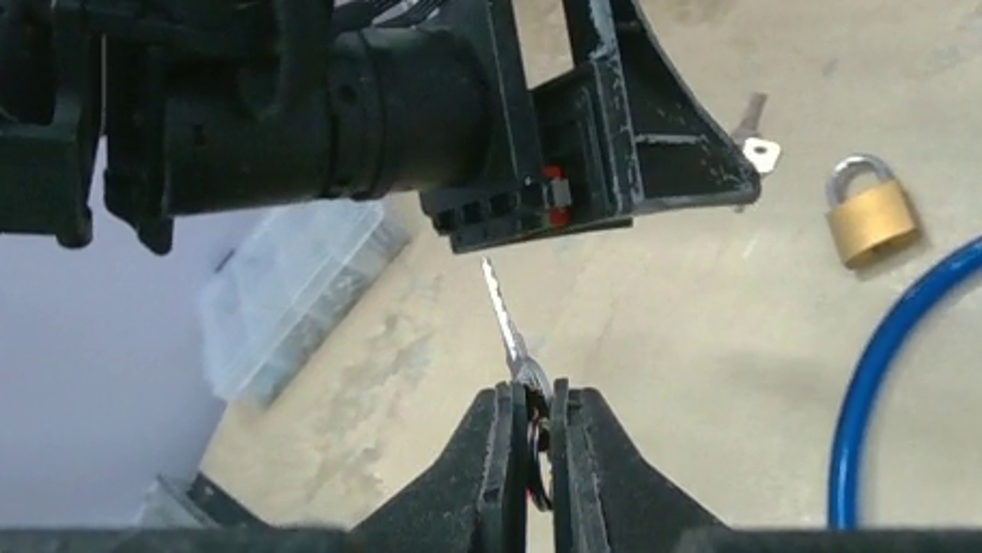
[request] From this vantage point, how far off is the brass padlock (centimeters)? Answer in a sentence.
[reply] The brass padlock has a depth from the camera of 43.1 cm.
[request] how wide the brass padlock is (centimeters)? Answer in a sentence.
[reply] For the brass padlock, the width is 3.6 cm.
